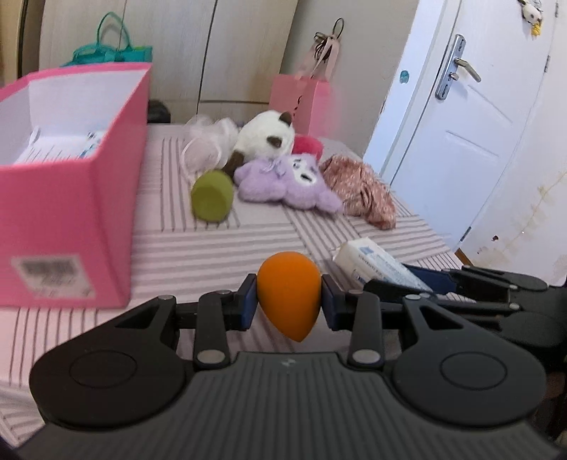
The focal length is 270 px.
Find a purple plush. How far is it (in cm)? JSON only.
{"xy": [292, 179], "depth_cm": 27.7}
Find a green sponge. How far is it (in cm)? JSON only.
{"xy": [211, 192], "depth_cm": 22.2}
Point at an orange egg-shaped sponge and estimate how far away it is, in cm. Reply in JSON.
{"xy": [288, 278], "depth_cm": 13.6}
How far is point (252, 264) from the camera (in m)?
0.214
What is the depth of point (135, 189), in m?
0.227
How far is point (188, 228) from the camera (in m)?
0.225
